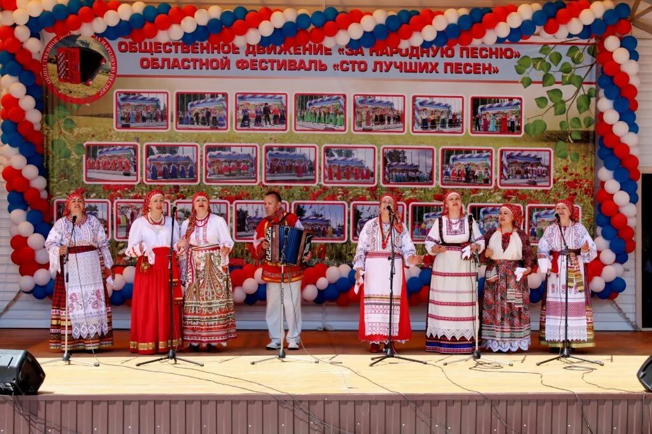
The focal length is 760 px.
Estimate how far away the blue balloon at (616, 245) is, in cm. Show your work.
Opposite edges: (617, 236), (617, 254)
True size ≈ 19.2 cm
Size in the image = 254 − 236 = 18 px
Distance = focal length × true size ÷ size in the image = 760 × 19.2 ÷ 18 = 810.7 cm
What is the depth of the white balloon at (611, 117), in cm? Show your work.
Opposite edges: (602, 116), (619, 116)
True size ≈ 18.4 cm
Size in the image = 619 − 602 = 17 px
Distance = focal length × true size ÷ size in the image = 760 × 18.4 ÷ 17 = 822.6 cm
